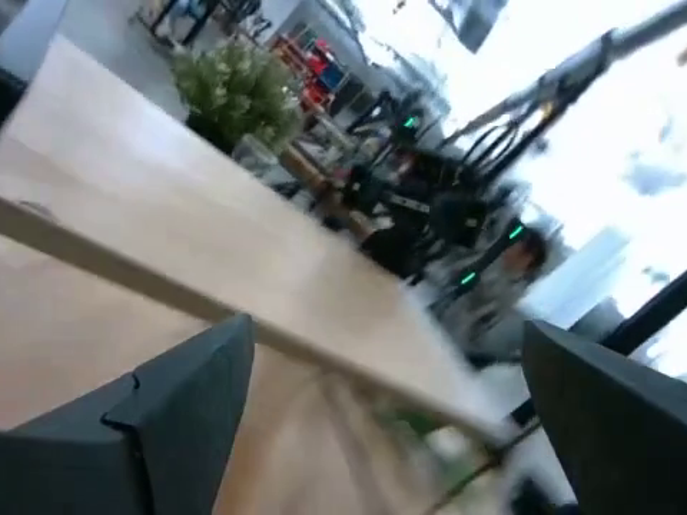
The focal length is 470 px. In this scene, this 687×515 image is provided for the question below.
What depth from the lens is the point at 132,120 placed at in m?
0.254

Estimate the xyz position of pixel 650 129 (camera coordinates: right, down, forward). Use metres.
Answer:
(2.092, -0.872, 3.094)

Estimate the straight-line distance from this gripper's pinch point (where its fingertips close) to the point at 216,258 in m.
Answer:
0.124

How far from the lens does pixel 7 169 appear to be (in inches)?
5.71

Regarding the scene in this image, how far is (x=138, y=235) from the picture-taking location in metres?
0.175

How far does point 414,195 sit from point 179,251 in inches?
17.73

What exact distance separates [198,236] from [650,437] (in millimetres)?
187

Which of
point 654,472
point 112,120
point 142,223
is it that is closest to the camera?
point 654,472

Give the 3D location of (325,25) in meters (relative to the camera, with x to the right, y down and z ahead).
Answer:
(-0.142, -1.876, 3.742)

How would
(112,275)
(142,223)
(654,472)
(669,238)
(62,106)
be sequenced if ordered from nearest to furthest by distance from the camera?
(654,472), (112,275), (142,223), (62,106), (669,238)

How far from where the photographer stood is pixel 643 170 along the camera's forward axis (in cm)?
312.1

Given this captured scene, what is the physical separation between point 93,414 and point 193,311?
125mm

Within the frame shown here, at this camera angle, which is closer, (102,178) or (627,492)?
(627,492)

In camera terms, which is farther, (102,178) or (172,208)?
(172,208)

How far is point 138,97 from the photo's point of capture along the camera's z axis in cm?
28.5

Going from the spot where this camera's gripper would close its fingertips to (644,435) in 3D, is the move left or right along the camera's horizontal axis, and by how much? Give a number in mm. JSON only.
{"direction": "right", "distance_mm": 33}

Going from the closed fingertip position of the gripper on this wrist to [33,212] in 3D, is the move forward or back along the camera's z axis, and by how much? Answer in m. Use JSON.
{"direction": "forward", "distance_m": 0.033}

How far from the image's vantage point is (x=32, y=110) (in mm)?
181

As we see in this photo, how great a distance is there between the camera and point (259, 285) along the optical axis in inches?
8.85

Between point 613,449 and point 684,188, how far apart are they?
3.763 m

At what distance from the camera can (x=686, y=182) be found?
9.974ft

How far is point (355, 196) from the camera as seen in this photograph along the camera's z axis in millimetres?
602

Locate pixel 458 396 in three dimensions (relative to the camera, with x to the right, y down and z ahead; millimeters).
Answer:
(88, 107, 351)

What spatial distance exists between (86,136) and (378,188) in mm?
426

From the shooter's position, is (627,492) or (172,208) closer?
(627,492)

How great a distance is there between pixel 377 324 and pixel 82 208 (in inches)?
8.27

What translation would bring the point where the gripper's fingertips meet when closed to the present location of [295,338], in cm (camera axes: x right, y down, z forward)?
(-3.4, 1.8, 10.8)
